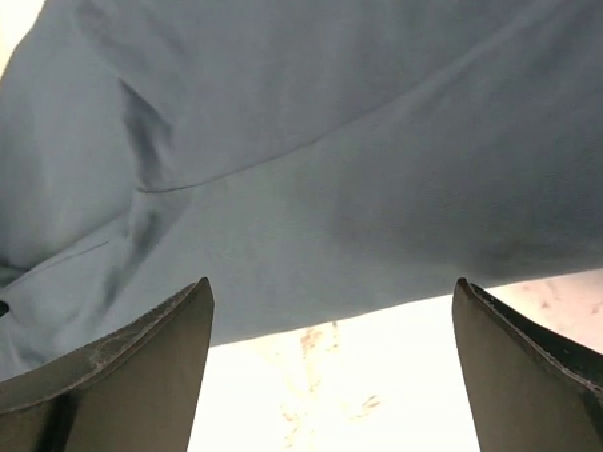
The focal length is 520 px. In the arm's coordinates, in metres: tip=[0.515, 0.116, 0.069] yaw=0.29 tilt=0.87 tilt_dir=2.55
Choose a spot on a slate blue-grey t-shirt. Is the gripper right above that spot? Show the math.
Slate blue-grey t-shirt: at (330, 107)
Where the gripper would land: (419, 250)
Error right in the image ≈ -0.039 m
Error up in the image ≈ 0.050 m
Image right, in the arm's axes = (cos(yaw), sin(yaw)) = (cos(0.29), sin(0.29)) = (0.958, 0.286)
Image up, in the arm's axes = (-sin(yaw), cos(yaw)) = (-0.286, 0.958)
Move = error right × image right + error up × image up = -0.039 × (0.958, 0.286) + 0.050 × (-0.286, 0.958) = (-0.052, 0.037) m
Goal = tip + move = (0.515, 0.116) + (-0.052, 0.037) = (0.463, 0.153) m
Length of the move = √((-0.052)² + 0.037²) = 0.064 m
Lined up (within 0.02 m)? 0.064 ≥ 0.02, so no
